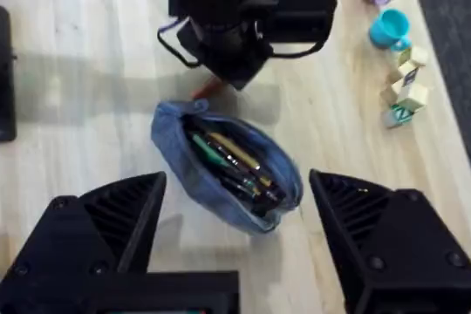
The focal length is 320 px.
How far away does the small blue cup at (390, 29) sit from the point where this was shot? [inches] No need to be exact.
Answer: 22 in
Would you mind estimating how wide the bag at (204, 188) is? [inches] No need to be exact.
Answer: 5 in
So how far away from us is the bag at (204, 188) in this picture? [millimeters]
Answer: 389 mm
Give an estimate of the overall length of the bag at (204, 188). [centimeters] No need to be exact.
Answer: 22 cm
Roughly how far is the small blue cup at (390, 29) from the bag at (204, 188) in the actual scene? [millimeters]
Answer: 437 mm
